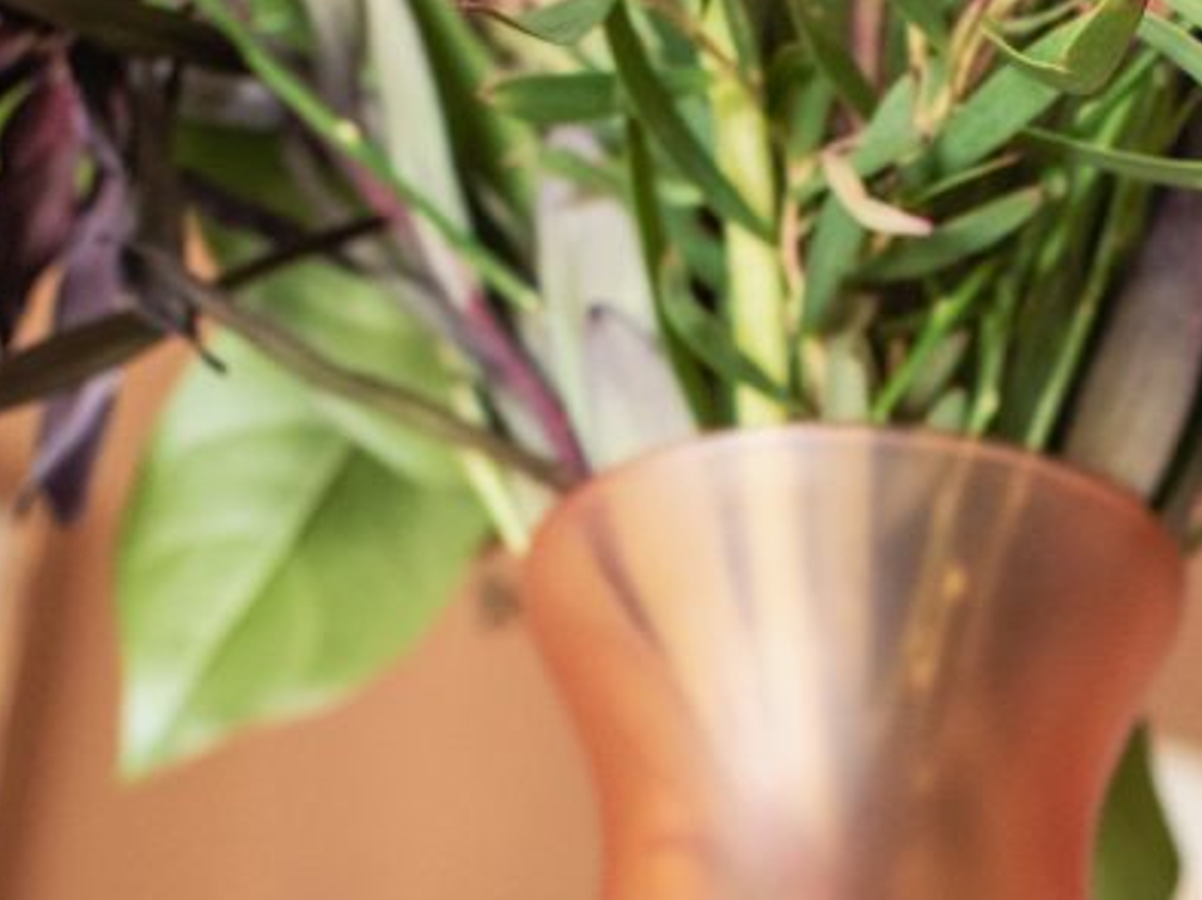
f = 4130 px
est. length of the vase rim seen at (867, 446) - 0.096 m
